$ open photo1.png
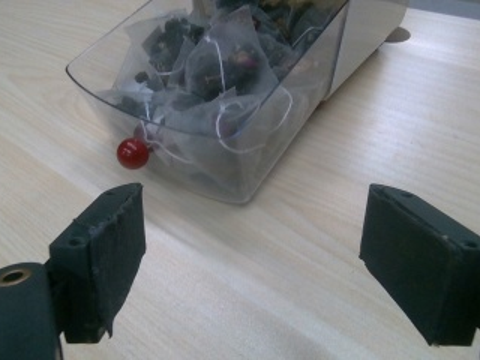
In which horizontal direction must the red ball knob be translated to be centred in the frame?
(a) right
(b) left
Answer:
(a)
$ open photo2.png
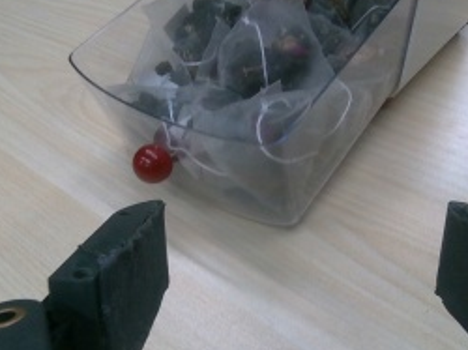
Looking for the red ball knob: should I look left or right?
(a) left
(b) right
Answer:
(a)
